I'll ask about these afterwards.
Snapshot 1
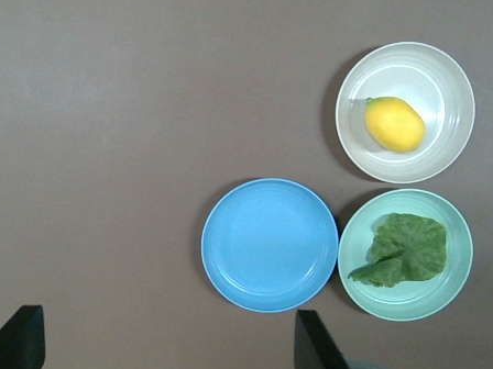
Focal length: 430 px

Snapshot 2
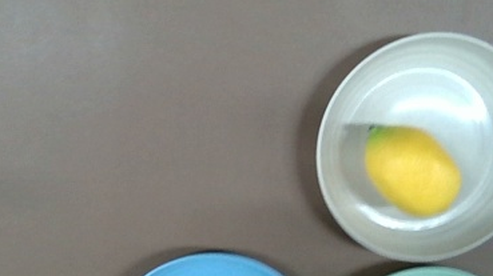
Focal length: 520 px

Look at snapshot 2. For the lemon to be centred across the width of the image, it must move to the left.
